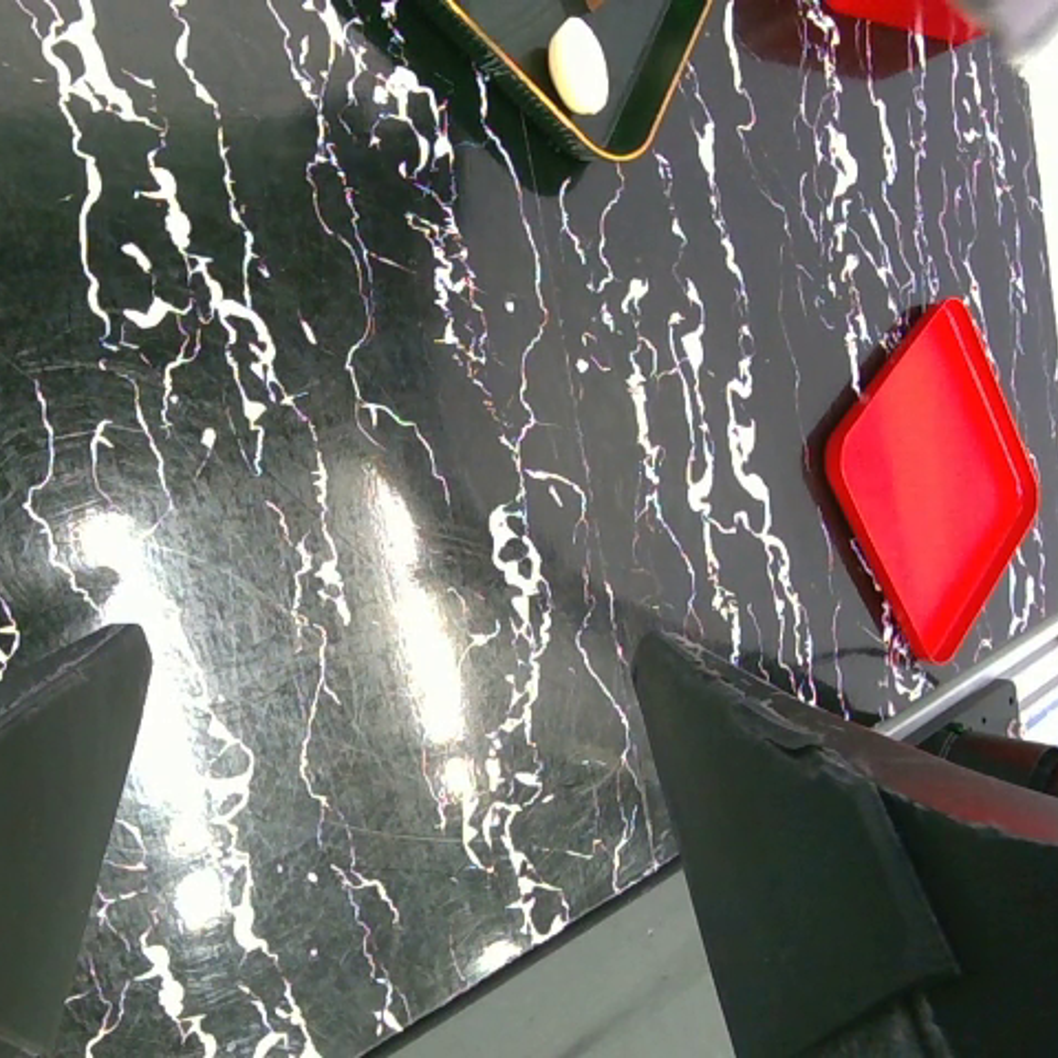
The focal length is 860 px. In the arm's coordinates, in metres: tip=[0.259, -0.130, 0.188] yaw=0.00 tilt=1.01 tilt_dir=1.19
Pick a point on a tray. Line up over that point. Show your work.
Tray: pixel (646, 34)
Where the gripper would land: (133, 606)
Error right in the picture ≈ 0.244 m
Error up in the picture ≈ 0.287 m
Picture right, in the arm's axes = (cos(yaw), sin(yaw)) = (cos(0.00), sin(0.00)) = (1.000, 0.000)
Picture up, in the arm's axes = (-sin(yaw), cos(yaw)) = (0.000, 1.000)
Move = error right * picture right + error up * picture up = 0.244 * (1.000, 0.000) + 0.287 * (0.000, 1.000) = (0.244, 0.287) m
Target = tip + move = (0.259, -0.130) + (0.244, 0.287) = (0.503, 0.157) m
Distance to move = sqrt(0.244^2 + 0.287^2) = 0.377 m
Lined up to begin with (within 0.02 m)? 0.377 >= 0.02, so no
